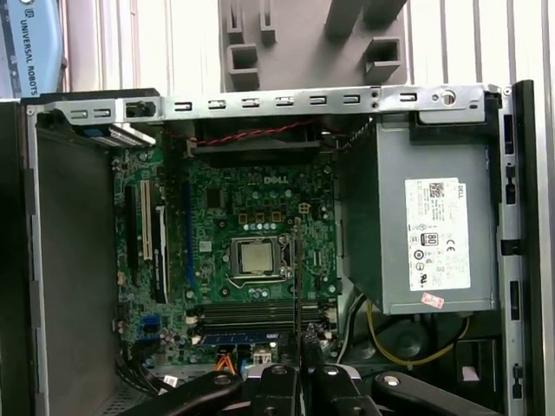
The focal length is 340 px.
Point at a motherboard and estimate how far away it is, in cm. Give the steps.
Location: (211, 259)
Endpoints: (117, 254), (336, 252)
Apparent size = √((336 − 117)² + (254 − 252)²) = 219 px
True size ≈ 24.2 cm
Depth = focal length × true size ÷ apparent size = 340 × 24.2 ÷ 219 = 37.6 cm
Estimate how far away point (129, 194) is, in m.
0.371
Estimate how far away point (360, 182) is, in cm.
29.2
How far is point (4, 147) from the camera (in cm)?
22.2
